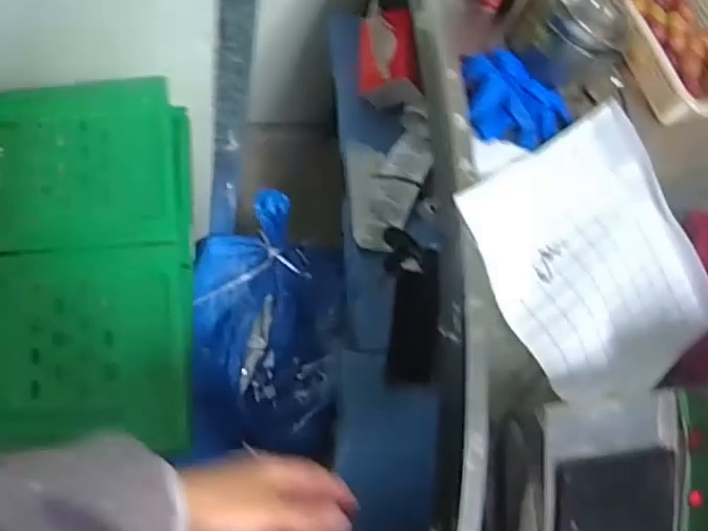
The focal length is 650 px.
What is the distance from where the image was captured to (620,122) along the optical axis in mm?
696

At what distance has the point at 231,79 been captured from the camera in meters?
0.709

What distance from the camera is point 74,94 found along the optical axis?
652 mm

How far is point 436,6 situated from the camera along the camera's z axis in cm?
73.0

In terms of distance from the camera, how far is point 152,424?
562 mm

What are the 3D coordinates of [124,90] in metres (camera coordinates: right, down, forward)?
(-0.248, -0.196, 0.665)

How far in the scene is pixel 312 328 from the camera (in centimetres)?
110.8

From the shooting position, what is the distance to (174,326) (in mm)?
597

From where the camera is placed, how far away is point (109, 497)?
289mm

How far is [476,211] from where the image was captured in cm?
63.5

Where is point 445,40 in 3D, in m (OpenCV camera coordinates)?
(0.119, -0.248, 0.711)

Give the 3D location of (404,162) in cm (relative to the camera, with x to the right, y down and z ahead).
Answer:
(8.0, -15.0, 97.0)
